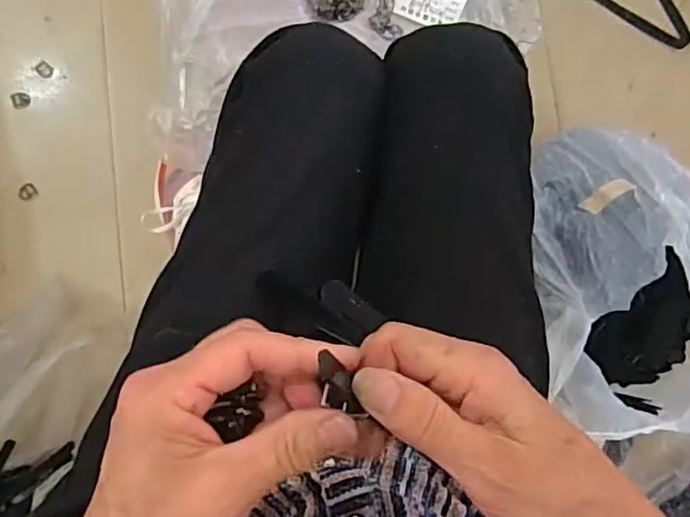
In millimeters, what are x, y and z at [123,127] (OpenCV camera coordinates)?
(-291, -172, 783)

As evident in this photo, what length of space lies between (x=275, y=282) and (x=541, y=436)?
0.189 m

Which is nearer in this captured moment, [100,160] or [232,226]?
[232,226]

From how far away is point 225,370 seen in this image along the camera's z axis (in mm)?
224

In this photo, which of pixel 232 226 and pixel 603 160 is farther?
pixel 603 160

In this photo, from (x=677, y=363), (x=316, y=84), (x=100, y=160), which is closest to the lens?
(x=316, y=84)

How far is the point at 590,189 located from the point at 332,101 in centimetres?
36.4

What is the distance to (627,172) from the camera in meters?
0.599

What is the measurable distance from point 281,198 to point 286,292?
5.7cm

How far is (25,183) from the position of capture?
0.765 metres

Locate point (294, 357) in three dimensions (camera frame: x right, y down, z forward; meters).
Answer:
(-0.019, 0.037, 0.227)

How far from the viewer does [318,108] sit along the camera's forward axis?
1.190ft

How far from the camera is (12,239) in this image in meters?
0.751

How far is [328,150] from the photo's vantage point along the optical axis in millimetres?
367

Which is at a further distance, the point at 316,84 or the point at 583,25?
the point at 583,25

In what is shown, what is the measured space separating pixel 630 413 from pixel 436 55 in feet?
1.278

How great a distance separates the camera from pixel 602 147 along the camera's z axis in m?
0.634

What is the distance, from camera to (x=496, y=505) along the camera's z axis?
208 mm

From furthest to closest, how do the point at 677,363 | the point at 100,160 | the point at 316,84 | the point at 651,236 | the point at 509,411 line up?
1. the point at 100,160
2. the point at 677,363
3. the point at 651,236
4. the point at 316,84
5. the point at 509,411

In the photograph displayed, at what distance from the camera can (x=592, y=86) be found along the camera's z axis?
2.736 ft

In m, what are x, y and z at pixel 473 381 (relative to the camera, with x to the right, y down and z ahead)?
(0.048, 0.046, 0.225)

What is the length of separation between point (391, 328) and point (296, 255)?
0.135m

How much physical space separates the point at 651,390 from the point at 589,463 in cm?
49.6
